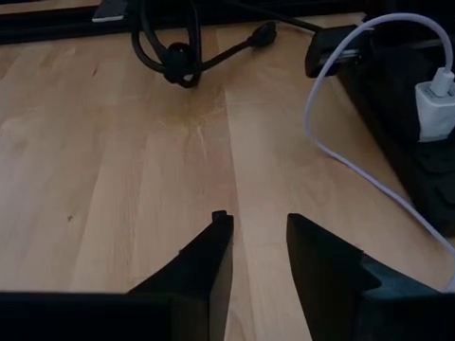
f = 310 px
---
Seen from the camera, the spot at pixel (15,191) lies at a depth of 0.29m.
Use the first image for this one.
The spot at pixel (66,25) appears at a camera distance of 0.49m.
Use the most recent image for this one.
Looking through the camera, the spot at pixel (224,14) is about 0.50m away.
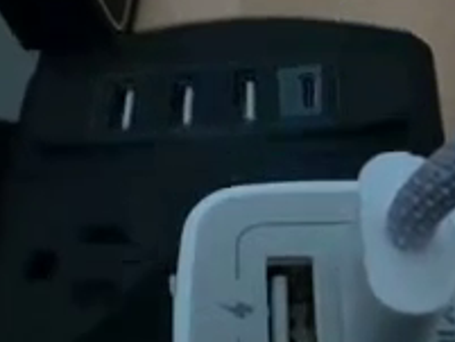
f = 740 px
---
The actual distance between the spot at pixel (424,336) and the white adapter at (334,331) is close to 0.01m.
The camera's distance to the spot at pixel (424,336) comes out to 0.07m.
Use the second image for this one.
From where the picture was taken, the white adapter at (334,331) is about 0.07m away.
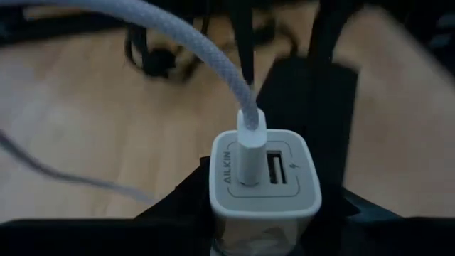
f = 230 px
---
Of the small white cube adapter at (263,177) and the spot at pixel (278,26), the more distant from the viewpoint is the spot at pixel (278,26).
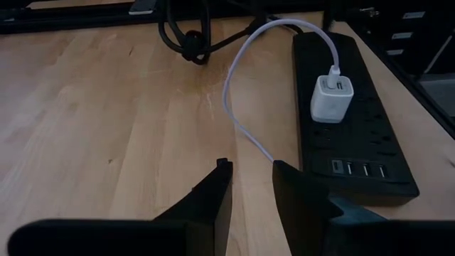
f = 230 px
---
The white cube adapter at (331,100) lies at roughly 0.23m from the camera.
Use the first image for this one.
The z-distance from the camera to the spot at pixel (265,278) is 0.22m.
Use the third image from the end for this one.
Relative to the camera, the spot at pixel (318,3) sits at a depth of 0.20m.
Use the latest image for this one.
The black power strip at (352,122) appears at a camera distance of 0.26m.
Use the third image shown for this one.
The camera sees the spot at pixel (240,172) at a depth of 0.07m.
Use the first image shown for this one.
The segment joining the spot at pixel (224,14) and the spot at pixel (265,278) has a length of 0.43m.
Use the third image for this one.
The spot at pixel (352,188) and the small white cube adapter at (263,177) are 0.16m apart.
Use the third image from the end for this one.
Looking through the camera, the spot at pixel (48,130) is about 0.18m away.
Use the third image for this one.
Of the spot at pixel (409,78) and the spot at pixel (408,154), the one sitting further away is the spot at pixel (409,78).
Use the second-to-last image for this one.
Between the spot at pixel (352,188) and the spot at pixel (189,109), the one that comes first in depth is the spot at pixel (352,188).
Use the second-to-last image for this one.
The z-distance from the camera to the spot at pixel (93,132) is 0.28m.
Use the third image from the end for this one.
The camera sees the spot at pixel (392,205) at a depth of 0.07m.
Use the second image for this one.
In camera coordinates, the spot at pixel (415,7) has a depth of 0.19m.
